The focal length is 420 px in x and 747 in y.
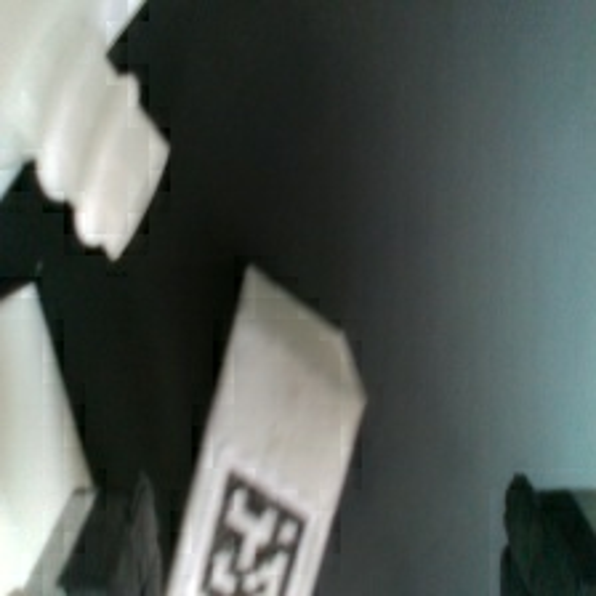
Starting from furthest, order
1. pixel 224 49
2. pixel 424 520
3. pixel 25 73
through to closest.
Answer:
pixel 424 520, pixel 224 49, pixel 25 73

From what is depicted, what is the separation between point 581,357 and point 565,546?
0.08 m

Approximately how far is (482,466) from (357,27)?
3.36 inches

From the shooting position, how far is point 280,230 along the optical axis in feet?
0.39

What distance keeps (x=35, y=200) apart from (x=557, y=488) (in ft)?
0.54

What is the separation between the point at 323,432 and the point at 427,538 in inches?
2.40

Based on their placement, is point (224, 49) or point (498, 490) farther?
point (498, 490)

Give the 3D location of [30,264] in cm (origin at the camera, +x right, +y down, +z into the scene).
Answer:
(-7.4, -0.4, 11.6)

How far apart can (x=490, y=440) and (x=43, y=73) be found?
132 mm

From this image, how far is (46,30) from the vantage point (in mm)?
87

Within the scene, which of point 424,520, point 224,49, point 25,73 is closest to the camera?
point 25,73

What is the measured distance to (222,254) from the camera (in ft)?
0.39

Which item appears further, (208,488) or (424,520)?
(424,520)

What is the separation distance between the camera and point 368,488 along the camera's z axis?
0.432 ft

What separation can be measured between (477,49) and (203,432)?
0.10 meters

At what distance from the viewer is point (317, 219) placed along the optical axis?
0.12 m

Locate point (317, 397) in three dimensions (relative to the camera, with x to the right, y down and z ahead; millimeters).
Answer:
(3, 13, 93)

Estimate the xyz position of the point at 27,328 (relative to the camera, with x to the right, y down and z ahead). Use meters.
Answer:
(-0.073, 0.005, 0.112)

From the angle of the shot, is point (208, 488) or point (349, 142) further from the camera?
point (349, 142)

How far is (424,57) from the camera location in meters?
0.12

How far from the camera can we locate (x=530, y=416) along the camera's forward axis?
13.3 centimetres

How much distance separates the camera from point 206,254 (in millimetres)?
118

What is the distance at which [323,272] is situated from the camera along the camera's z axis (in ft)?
0.40
